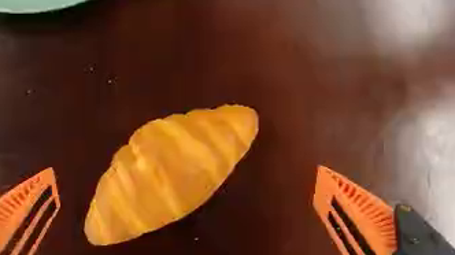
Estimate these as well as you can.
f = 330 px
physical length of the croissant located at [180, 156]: 12.6 centimeters.
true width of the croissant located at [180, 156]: 6.3 centimeters.
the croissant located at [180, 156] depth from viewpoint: 20.8 centimeters.
